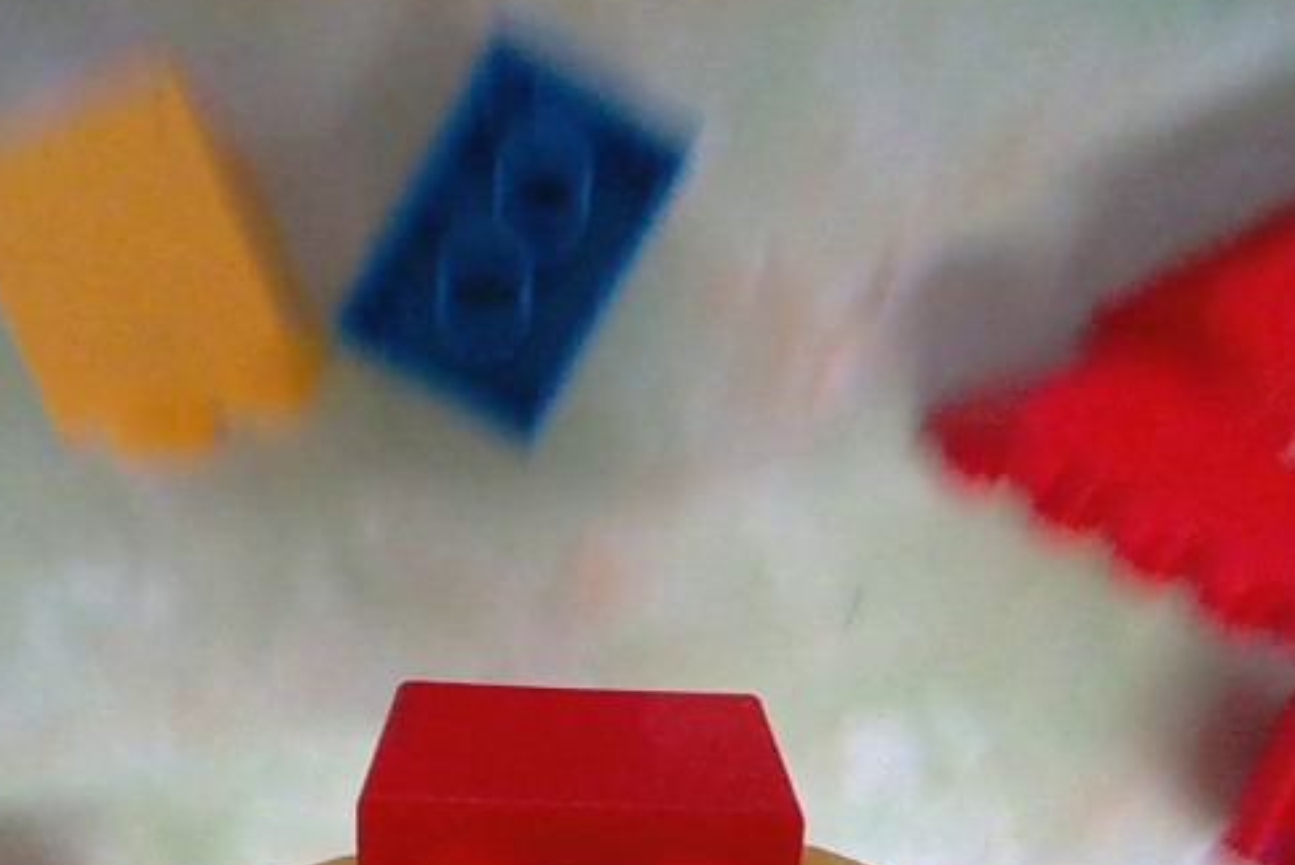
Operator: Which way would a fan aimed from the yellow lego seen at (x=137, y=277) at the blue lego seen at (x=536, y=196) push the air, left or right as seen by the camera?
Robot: right
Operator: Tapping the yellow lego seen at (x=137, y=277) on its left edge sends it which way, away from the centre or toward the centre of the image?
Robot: toward the centre
